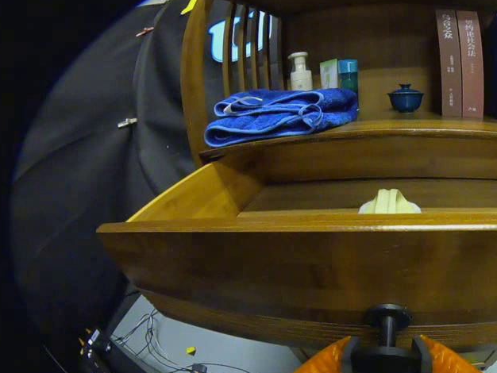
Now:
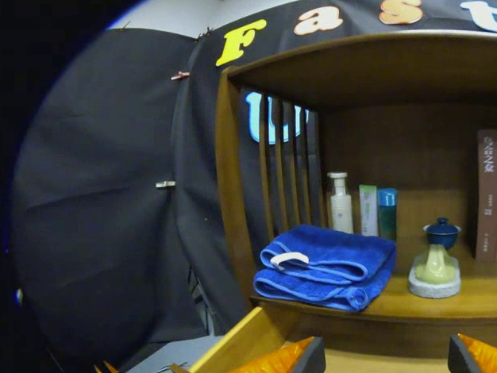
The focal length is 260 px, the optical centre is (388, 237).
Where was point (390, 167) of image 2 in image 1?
[351, 52]
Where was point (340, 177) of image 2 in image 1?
[300, 55]
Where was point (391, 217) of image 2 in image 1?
[351, 81]
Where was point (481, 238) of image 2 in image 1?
[446, 94]
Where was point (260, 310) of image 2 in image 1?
[211, 166]
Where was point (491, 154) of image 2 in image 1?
[449, 25]
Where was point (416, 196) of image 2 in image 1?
[378, 73]
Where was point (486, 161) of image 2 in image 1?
[445, 30]
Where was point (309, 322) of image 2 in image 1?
[266, 191]
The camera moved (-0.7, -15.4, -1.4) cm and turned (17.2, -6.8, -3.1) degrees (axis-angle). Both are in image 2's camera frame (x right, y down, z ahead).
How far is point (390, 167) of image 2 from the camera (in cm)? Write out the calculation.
Same point in image 1: (351, 52)
Lens distortion: too large to triangulate
Estimated depth ≈ 59.8 cm
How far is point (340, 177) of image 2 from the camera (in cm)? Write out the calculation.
Same point in image 1: (300, 55)
Lens distortion: too large to triangulate
Estimated depth ≈ 50.9 cm
